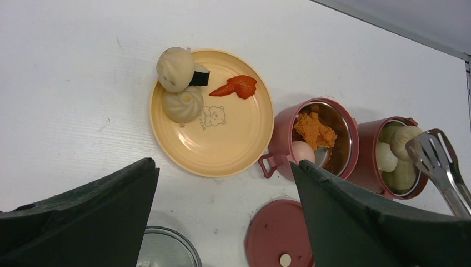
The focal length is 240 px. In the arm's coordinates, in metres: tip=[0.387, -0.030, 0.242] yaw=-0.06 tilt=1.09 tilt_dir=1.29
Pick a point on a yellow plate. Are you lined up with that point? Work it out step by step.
Yellow plate: at (218, 144)
Going straight down, the gripper lands at: (172, 170)
Gap right in the picture ≈ 0.070 m
Gap up in the picture ≈ 0.041 m
Picture right, in the arm's axes = (cos(yaw), sin(yaw)) = (cos(-0.06), sin(-0.06)) = (0.998, -0.060)
Picture up, in the arm's axes = (-sin(yaw), cos(yaw)) = (0.060, 0.998)
Move = gap right × picture right + gap up × picture up = 0.070 × (0.998, -0.060) + 0.041 × (0.060, 0.998) = (0.072, 0.037) m
Goal = tip + move = (0.387, -0.030) + (0.072, 0.037) = (0.459, 0.007) m
Distance to move = √(0.072² + 0.037²) = 0.081 m
Lined up (within 0.02 m)? 0.081 ≥ 0.02, so no
